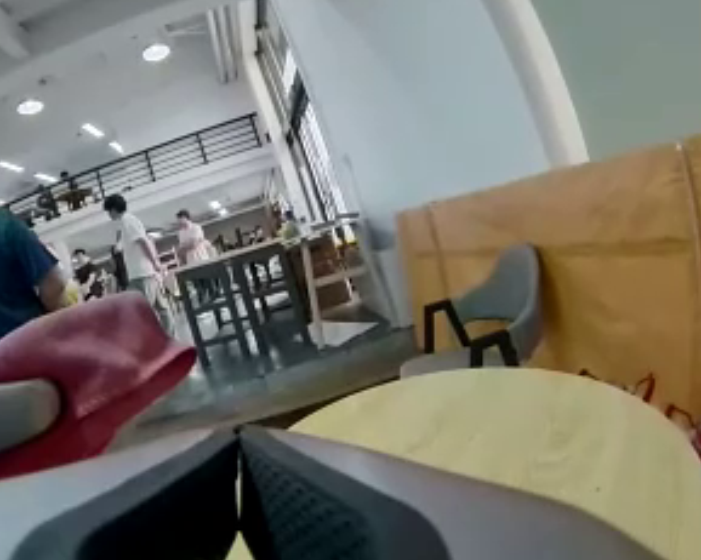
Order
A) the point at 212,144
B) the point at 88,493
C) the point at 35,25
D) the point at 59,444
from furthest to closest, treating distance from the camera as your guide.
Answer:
the point at 212,144
the point at 35,25
the point at 59,444
the point at 88,493

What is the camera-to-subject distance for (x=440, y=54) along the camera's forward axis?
1362 mm

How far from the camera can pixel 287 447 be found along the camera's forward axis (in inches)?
3.70

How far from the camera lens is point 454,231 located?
169.4cm

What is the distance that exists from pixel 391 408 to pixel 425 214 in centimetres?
140.1

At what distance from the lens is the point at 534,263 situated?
1.21 meters

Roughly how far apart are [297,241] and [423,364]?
1.19 m

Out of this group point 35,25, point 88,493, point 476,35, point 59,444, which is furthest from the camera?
point 35,25

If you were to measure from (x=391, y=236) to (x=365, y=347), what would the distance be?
794mm

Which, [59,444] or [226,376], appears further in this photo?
[226,376]

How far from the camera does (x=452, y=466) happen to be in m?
0.48

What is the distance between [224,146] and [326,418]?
4.08 meters

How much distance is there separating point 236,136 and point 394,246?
2.76 metres

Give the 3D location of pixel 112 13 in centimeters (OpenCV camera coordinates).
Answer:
(-137.2, -168.1, 157.0)

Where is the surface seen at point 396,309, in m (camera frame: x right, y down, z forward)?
(0.302, 0.189, 2.453)

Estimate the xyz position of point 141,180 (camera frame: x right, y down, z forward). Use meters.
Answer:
(-2.456, -1.198, 3.747)

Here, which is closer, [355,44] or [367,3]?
[367,3]

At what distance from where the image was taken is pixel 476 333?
162.1 centimetres

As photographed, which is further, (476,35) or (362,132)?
(362,132)

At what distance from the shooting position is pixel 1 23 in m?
1.16

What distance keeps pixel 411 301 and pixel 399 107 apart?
1.15 m

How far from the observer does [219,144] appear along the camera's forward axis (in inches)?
156.52

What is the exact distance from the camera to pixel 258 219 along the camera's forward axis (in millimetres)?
4292
